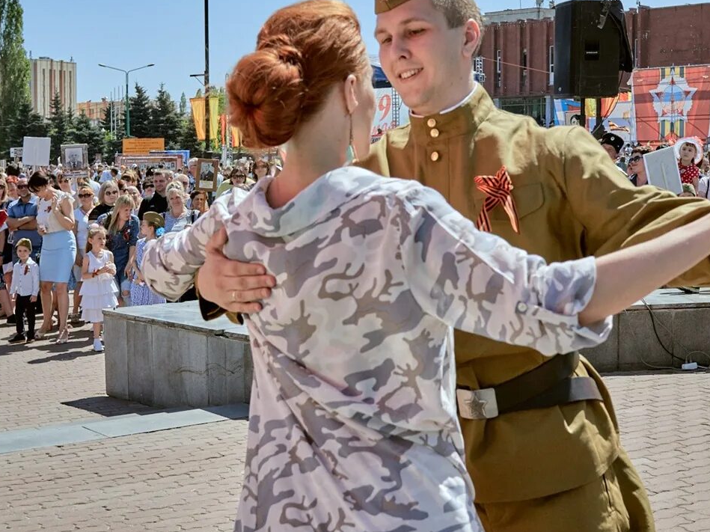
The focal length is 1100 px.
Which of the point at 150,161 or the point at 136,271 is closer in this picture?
the point at 136,271

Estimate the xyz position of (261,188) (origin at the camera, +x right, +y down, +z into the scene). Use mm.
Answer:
(-180, -150, 2108)

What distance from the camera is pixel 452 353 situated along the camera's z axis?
6.80ft

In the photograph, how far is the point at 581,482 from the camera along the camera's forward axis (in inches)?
102

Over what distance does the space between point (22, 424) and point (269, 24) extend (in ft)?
26.3

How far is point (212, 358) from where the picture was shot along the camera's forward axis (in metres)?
8.91

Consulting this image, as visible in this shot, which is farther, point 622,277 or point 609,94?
point 609,94

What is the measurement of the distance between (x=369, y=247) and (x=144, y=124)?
236 ft

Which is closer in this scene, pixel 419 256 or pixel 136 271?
pixel 419 256

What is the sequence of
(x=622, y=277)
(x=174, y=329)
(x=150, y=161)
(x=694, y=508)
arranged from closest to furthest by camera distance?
(x=622, y=277) < (x=694, y=508) < (x=174, y=329) < (x=150, y=161)

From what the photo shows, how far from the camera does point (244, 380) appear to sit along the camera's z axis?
871 centimetres

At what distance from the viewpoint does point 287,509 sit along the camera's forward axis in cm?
199

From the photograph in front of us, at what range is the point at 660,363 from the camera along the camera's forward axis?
10157mm

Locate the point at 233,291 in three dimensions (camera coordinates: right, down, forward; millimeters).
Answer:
(-230, 48, 2074)

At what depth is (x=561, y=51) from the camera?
9978mm

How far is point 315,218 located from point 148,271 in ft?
1.92

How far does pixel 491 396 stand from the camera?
2.64 meters

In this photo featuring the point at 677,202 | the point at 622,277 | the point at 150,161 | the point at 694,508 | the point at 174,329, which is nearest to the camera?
the point at 622,277

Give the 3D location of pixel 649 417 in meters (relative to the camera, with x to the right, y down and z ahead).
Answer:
(2.20, 1.13, 8.22)

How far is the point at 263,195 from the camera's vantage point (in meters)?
2.09

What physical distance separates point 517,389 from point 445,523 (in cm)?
76

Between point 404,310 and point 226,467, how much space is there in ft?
17.6

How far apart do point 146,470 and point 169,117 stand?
66250 millimetres
